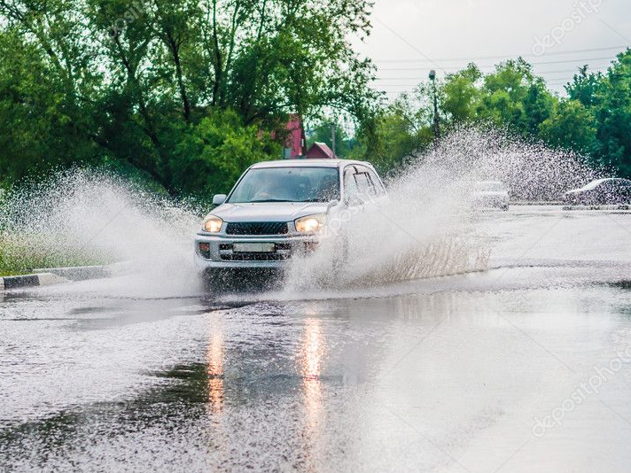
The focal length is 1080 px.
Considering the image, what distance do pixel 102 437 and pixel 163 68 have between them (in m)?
28.4

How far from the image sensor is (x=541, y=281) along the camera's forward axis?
15724mm

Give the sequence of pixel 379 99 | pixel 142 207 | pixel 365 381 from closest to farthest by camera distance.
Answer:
pixel 365 381
pixel 142 207
pixel 379 99

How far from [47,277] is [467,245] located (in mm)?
7212

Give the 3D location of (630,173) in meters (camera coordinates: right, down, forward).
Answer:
(22.49, -4.52, 77.13)

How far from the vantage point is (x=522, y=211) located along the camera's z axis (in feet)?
178

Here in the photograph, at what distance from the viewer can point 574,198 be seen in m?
64.4

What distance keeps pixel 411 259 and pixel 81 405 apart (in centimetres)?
1004

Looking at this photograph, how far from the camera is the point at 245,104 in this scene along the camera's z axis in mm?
33570

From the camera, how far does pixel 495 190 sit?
5985cm

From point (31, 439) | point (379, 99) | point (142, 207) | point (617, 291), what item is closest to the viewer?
point (31, 439)

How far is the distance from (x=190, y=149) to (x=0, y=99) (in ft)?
19.7

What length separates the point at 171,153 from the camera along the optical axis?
32.2m

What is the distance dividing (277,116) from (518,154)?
152 feet

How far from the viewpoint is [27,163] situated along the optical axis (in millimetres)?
32314

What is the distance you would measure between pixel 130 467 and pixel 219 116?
2687 cm

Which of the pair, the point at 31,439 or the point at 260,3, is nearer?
the point at 31,439

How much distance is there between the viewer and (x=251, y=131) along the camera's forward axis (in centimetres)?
3145

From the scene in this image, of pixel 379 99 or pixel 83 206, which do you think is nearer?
pixel 83 206

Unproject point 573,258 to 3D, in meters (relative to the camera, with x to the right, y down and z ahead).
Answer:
(4.90, 0.41, 20.49)

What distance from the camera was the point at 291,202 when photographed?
15427mm

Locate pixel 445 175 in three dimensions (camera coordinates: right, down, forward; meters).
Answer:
(2.31, -1.08, 19.26)

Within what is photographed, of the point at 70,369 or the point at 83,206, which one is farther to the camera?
the point at 83,206
